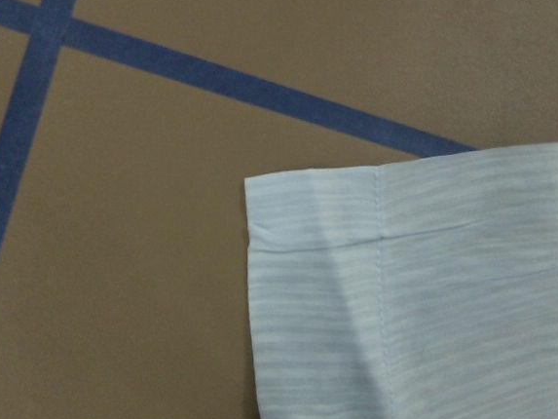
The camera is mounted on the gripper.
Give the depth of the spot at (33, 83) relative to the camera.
14.0 cm
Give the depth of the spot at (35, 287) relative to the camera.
13.7 cm
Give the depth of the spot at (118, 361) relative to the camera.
14.1 cm
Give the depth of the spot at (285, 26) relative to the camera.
15.9 cm
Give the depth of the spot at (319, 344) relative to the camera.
15.3 cm
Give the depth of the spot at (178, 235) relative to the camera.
14.7 cm
